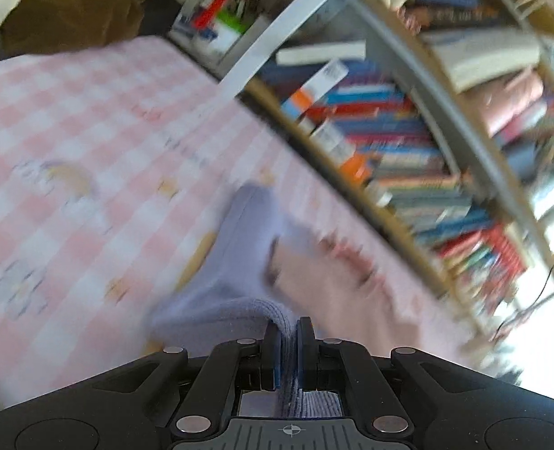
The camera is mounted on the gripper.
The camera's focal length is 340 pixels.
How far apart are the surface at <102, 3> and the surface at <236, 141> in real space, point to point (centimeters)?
30.2 cm.

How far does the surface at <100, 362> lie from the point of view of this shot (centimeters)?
18.7 cm.

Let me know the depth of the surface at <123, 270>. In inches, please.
9.6 in.

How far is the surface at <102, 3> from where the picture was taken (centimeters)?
34.6 cm.

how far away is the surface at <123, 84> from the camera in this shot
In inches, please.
15.2 in.

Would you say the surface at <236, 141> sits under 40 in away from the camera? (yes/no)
Yes.

